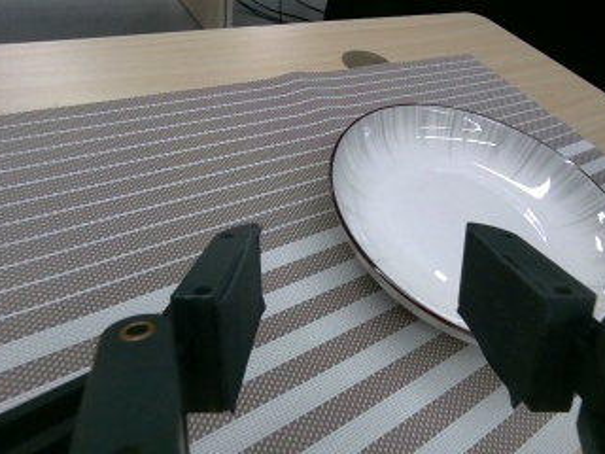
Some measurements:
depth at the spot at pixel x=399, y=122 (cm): 27.3
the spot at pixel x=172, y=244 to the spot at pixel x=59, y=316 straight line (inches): 2.3
